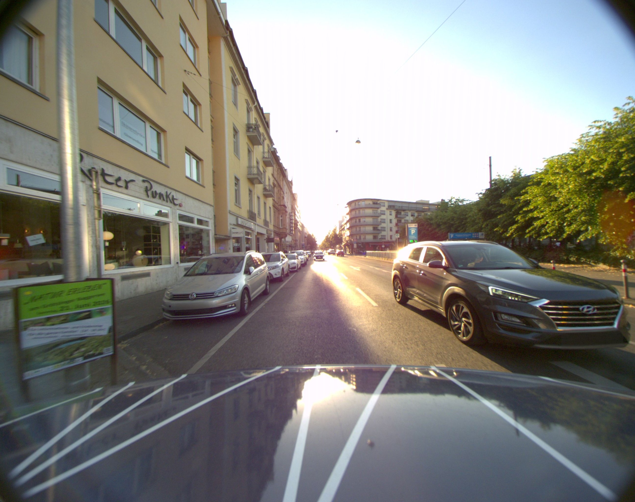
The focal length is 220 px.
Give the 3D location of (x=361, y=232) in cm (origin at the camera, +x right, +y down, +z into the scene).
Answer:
(1408, -700, 7306)

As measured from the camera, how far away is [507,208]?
19.3 metres

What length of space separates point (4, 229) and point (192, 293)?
16.3 m

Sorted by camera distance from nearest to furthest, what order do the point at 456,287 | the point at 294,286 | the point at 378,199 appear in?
the point at 456,287, the point at 294,286, the point at 378,199

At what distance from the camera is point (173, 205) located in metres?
9.97

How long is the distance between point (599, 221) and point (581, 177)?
2563 mm

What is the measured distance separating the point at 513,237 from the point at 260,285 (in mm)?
21473

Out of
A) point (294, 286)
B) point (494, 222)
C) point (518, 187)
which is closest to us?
point (294, 286)

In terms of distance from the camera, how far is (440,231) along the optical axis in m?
36.2

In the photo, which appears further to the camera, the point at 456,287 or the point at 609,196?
the point at 609,196

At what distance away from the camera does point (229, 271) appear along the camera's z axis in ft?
19.5

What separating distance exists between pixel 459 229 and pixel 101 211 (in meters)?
36.1

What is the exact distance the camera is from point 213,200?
51.3 ft

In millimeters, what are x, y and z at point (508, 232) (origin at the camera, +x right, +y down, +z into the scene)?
(16499, -1801, 19351)

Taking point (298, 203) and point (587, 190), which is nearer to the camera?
point (587, 190)

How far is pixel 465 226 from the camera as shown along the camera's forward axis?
30133 mm

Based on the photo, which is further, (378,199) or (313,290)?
(378,199)

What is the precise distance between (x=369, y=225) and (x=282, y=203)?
41.5m

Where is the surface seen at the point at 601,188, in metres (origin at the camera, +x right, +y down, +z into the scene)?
(14.57, -3.32, 11.48)

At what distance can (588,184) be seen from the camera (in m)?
11.7

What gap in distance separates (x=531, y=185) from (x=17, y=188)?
85.6 feet

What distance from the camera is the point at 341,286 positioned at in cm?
1022

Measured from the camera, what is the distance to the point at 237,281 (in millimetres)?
5586
